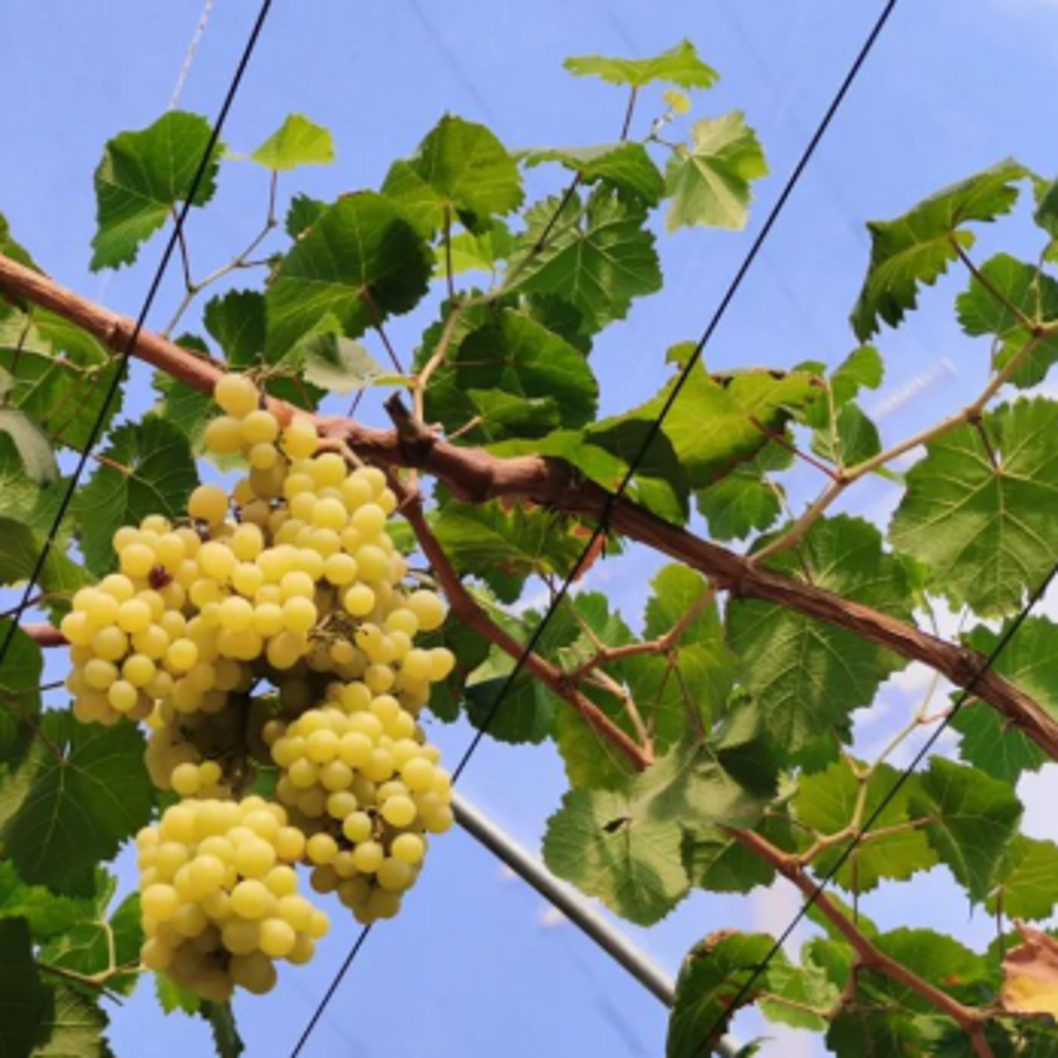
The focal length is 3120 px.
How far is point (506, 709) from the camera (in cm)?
172.6
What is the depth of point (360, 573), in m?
1.350
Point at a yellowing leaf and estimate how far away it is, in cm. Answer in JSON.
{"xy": [1050, 980], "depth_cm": 156.3}
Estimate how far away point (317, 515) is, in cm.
134.4
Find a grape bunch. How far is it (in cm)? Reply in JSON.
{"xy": [269, 700], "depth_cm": 135.7}
